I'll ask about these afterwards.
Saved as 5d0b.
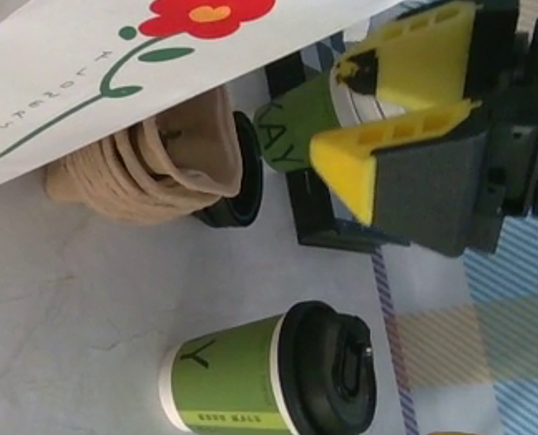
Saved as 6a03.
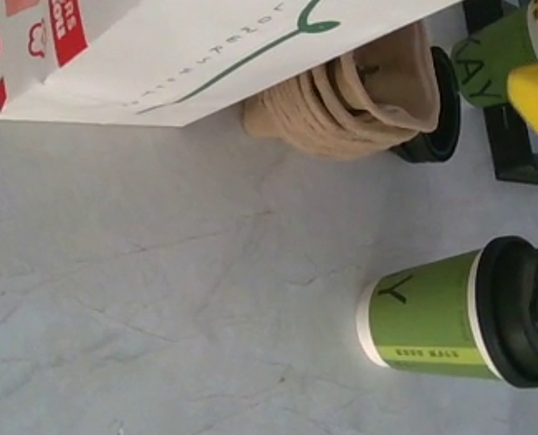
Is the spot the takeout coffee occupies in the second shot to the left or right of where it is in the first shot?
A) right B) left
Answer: A) right
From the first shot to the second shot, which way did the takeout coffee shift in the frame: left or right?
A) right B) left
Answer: A) right
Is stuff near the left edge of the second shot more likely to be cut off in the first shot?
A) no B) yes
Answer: B) yes
